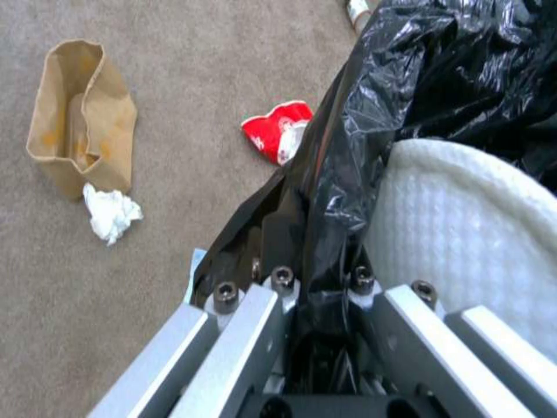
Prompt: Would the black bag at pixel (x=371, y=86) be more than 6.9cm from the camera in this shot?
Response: yep

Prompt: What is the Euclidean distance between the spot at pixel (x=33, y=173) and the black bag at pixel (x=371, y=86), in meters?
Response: approx. 0.458m

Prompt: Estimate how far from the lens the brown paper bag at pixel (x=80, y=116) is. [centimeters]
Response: approx. 41.1cm

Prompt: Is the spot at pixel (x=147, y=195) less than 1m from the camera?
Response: yep

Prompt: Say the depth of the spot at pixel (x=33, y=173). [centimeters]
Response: approx. 38.0cm

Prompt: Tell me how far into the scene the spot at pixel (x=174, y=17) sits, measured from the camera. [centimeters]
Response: approx. 56.5cm

